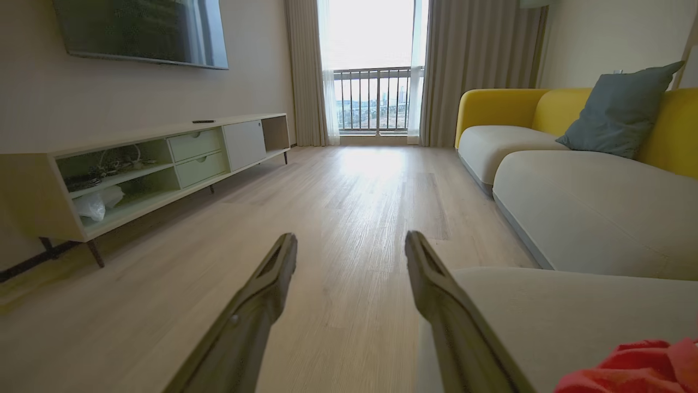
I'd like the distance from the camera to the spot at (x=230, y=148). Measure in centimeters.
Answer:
182.8 centimeters
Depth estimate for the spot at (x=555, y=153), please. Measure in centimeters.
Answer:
120.8 centimeters
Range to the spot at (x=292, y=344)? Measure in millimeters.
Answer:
744 millimeters
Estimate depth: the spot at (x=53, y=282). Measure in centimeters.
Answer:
105.0 centimeters
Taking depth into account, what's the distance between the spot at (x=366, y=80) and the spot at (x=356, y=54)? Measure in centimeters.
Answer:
33.8 centimeters
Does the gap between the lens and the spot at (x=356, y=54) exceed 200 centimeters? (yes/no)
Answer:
yes
